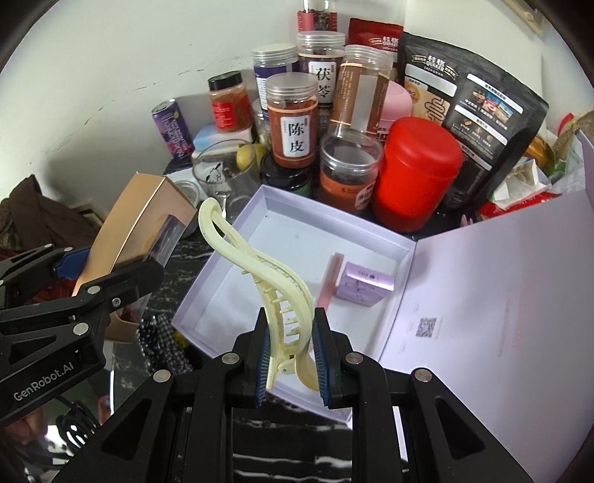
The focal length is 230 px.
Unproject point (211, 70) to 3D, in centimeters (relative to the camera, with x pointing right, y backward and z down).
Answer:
(-14.6, -29.3, -32.9)

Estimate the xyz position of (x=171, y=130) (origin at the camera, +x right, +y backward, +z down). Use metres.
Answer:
(-0.238, -0.357, -0.242)

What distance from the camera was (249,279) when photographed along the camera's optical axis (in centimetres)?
30.5

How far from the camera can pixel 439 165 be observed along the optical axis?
0.199 metres

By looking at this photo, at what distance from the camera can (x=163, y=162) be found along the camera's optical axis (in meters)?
0.483

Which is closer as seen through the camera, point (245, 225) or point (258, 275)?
point (258, 275)

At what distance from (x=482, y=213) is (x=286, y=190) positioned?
1.000 ft

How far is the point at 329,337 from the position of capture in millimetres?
91

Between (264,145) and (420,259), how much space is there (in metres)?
0.317

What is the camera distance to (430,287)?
0.194m

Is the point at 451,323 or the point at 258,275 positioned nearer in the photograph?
the point at 258,275

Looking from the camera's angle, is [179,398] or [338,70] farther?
[338,70]

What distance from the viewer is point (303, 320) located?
9.7 centimetres

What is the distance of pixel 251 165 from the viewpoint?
26.4cm

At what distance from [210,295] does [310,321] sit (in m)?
0.224

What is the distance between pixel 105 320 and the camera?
72mm

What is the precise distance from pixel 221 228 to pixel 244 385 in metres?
0.068
